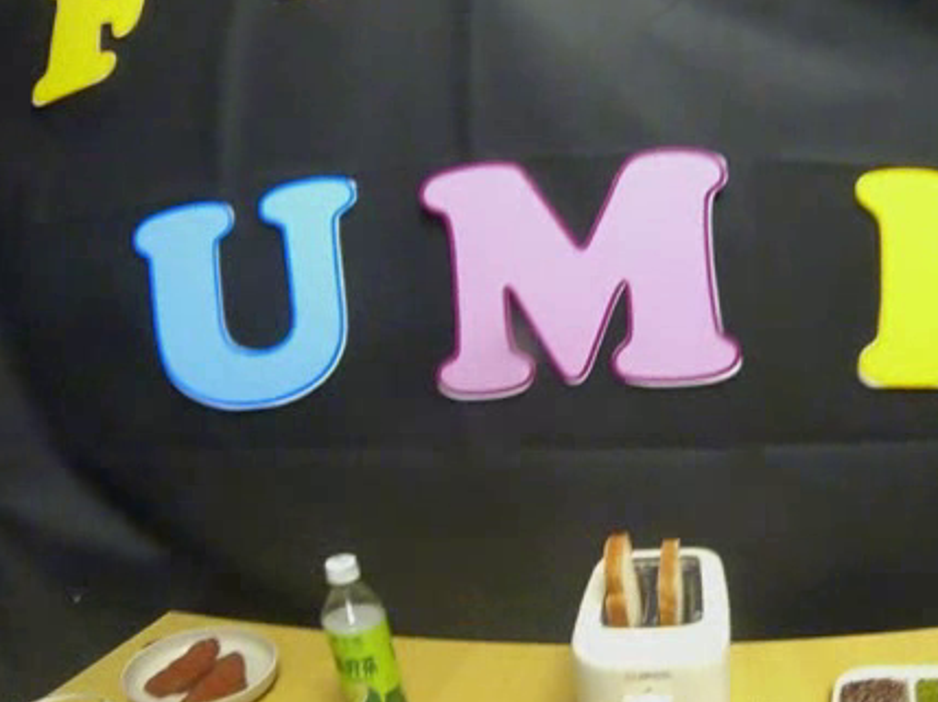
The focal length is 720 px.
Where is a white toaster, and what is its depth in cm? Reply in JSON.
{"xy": [648, 674], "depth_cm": 50.4}
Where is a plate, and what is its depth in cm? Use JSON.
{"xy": [230, 637], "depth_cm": 80.4}
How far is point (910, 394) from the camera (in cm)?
80.2
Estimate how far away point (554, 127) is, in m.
0.757
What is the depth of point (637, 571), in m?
0.646
